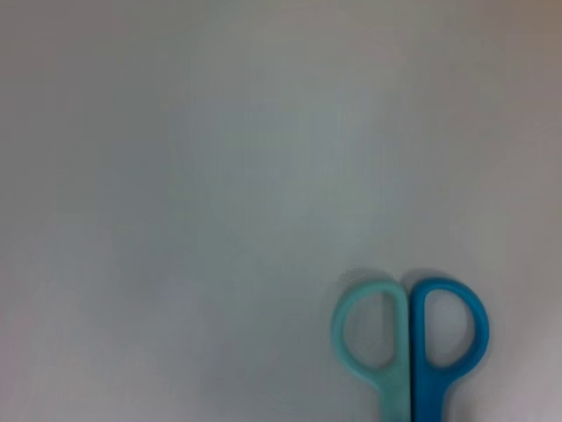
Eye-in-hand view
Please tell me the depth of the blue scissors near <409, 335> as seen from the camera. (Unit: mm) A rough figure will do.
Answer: 182 mm
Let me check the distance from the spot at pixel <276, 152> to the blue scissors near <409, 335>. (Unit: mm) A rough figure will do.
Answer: 78 mm
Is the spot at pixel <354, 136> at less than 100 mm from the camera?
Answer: No
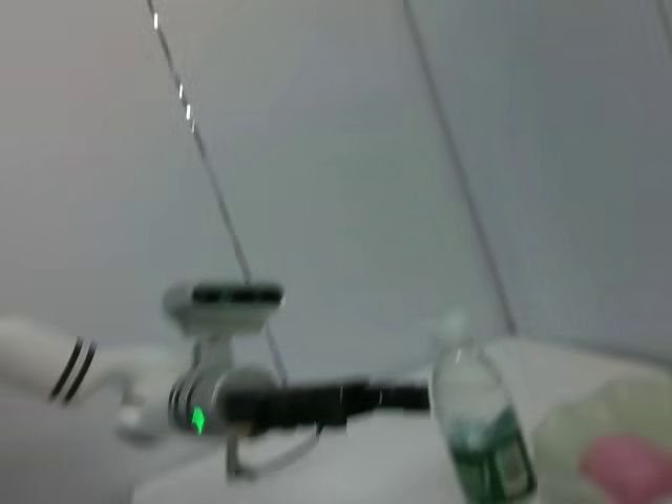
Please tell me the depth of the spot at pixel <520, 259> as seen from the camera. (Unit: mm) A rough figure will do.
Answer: 902 mm
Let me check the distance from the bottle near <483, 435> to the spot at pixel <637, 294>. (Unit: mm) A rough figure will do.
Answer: 344 mm
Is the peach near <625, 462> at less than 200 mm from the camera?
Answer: No
